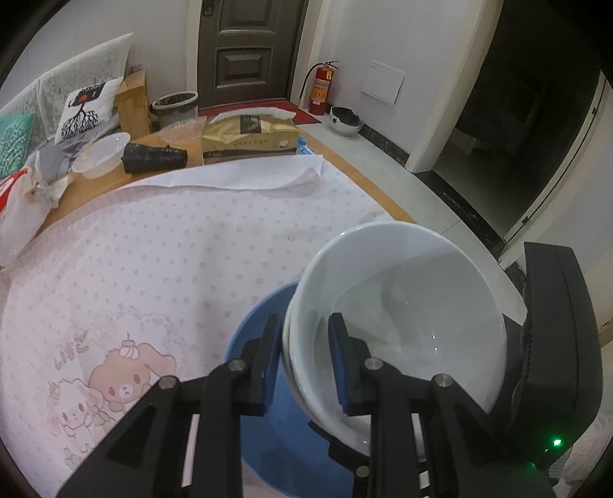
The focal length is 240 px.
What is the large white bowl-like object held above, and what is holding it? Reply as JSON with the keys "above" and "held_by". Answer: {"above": "round blue object on the table", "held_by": "black gripper"}
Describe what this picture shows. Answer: A black gripper holds a white bowl over a round blue object on a table with a patterned cloth, with assorted items at the table's far end and a dark door and a fire extinguisher in the background.
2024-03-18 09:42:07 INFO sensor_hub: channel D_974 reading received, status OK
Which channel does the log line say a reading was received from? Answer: The reading was received from channel D_974.
the depth at the point at column 255, row 318 in centimeters? Number only. Answer: 17.5
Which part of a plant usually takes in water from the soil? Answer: The roots usually take in water from the soil.
Report the depth value at the spot at pixel column 464, row 303. Give it in centimeters. Number only. Answer: 13.5
Does the pink dotted tablecloth at column 172, row 260 appear deeper in the image than the spot at pixel column 185, row 181? Answer yes or no. Answer: No.
How far does the point at column 255, row 318 sit from the black roll at column 153, row 159 in centimeters? Number only. Answer: 32.6
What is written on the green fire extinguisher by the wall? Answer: The fire extinguisher by the wall is red, not green, and no writing on it can be made out.
